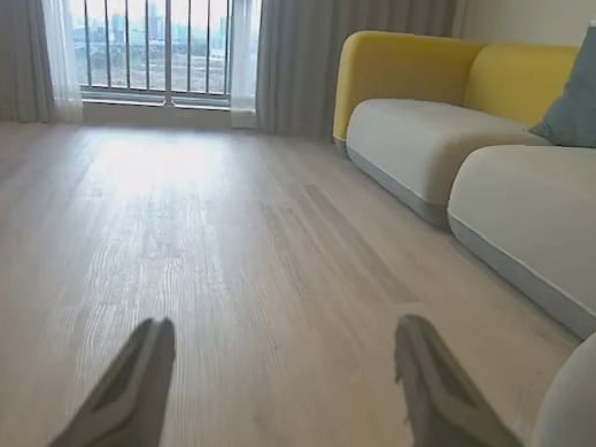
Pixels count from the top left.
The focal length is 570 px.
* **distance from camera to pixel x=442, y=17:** 3907 mm
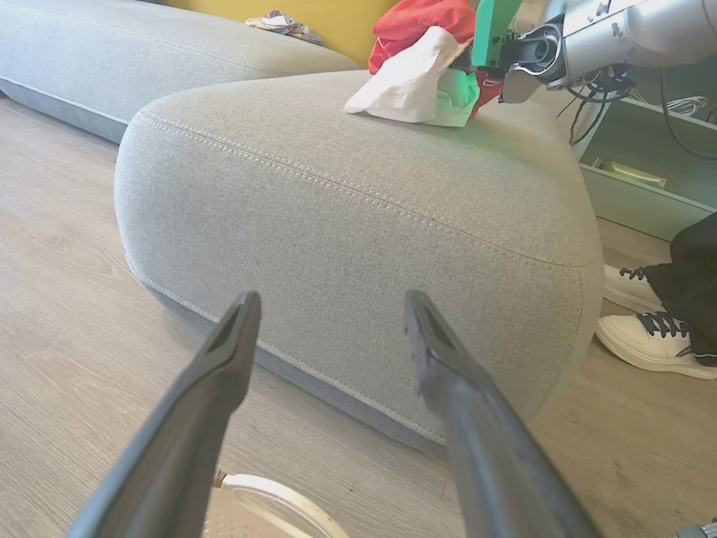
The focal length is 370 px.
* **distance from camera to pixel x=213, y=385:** 78 mm
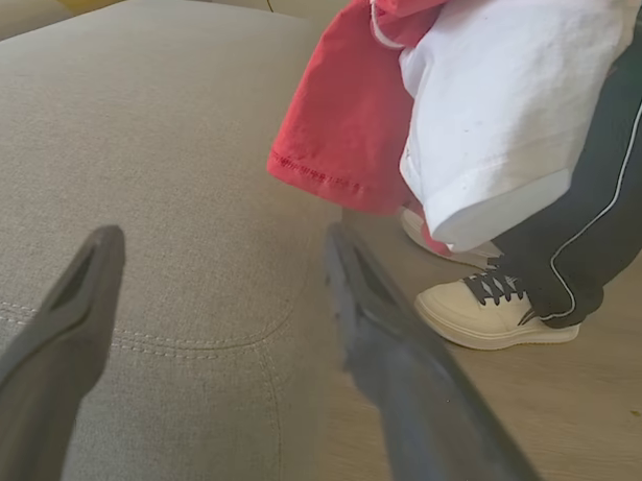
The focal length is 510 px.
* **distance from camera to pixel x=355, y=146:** 312 mm
